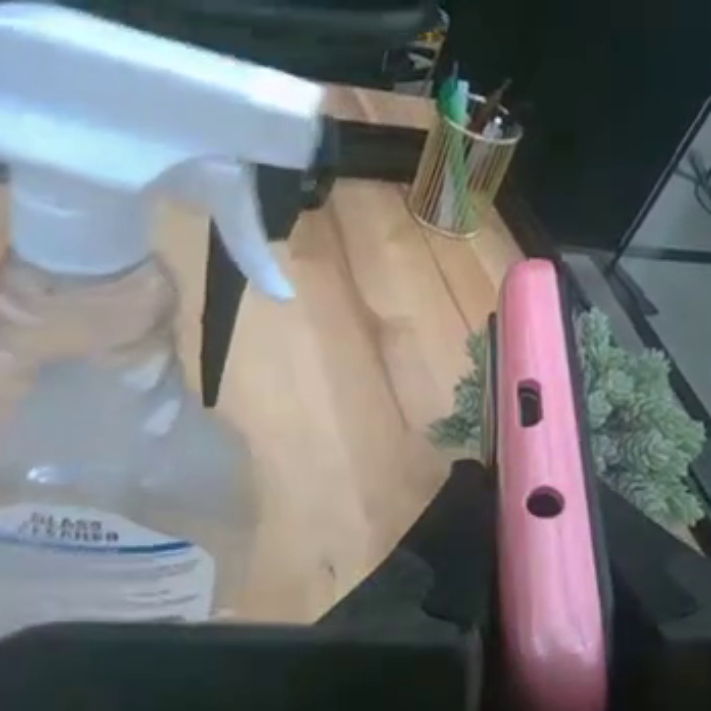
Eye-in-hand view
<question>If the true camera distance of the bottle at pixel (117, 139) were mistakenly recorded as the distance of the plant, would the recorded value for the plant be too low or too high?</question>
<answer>Too low.</answer>
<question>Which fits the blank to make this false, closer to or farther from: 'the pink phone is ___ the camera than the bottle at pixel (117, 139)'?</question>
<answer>Farther from.</answer>
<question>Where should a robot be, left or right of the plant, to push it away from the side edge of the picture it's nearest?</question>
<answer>Right.</answer>
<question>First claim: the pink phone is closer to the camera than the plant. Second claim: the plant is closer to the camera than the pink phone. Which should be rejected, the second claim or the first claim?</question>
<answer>The second claim.</answer>
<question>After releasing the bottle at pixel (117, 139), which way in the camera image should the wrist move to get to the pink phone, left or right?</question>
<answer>Right.</answer>
